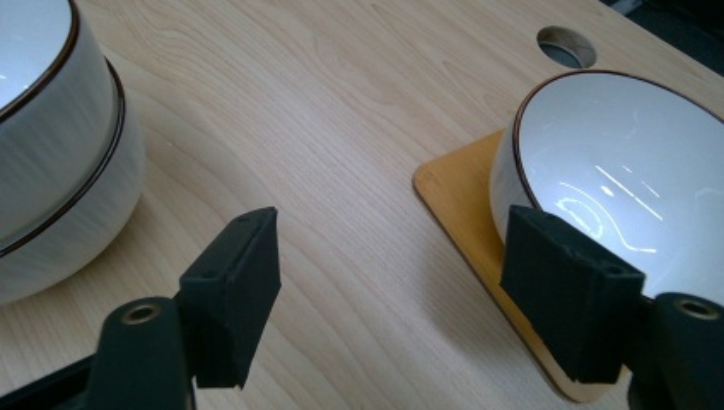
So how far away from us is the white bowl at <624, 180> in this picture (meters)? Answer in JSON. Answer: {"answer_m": 0.183}
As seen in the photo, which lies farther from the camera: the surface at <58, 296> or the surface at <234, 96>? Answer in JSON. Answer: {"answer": "surface at <234, 96>"}
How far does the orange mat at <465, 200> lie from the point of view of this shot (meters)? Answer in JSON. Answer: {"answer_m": 0.209}
